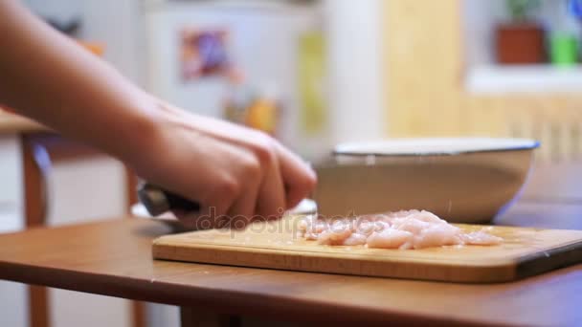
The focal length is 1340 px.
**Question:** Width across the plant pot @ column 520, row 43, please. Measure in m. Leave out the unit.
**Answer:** 0.139

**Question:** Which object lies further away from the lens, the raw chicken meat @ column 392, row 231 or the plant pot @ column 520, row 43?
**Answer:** plant pot

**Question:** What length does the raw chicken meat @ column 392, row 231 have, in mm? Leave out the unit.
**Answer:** 193

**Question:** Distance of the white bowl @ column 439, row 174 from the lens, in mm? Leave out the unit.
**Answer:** 1489

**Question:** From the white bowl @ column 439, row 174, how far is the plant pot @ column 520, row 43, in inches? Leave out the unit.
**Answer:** 97.7

